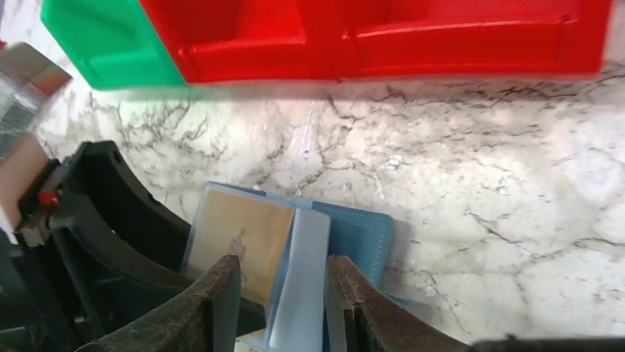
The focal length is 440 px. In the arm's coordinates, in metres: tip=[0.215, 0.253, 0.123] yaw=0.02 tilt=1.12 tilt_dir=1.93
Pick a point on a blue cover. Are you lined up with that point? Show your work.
Blue cover: at (362, 228)
Going straight down, the gripper lands at: (407, 266)
Gap right in the image: about -0.021 m
Gap up in the image: about 0.021 m
Image right, in the arm's axes = (cos(yaw), sin(yaw)) = (cos(0.02), sin(0.02)) = (1.000, 0.020)
Image up, in the arm's axes = (-sin(yaw), cos(yaw)) = (-0.020, 1.000)
Move = gap right * image right + gap up * image up = -0.021 * (1.000, 0.020) + 0.021 * (-0.020, 1.000) = (-0.021, 0.021) m
New position = tip + move = (0.215, 0.253) + (-0.021, 0.021) = (0.194, 0.274) m
Distance to move = sqrt((-0.021)^2 + 0.021^2) = 0.030 m
Lined up (within 0.02 m)? 0.030 >= 0.02, so no
